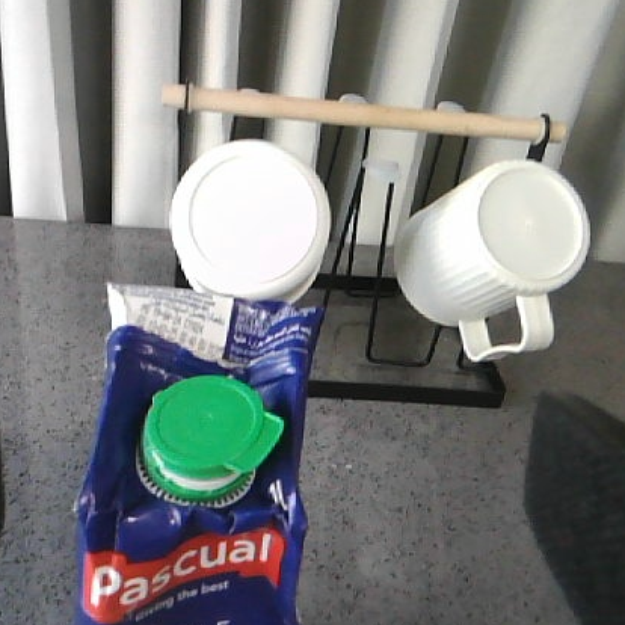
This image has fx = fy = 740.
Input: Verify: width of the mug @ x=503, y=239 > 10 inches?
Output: No.
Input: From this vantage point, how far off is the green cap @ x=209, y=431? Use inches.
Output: Its depth is about 7.2 inches.
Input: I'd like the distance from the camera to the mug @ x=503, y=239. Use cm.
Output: Roughly 39.5 centimetres from the viewpoint.
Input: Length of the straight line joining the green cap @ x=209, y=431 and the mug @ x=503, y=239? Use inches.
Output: Just about 10.1 inches.
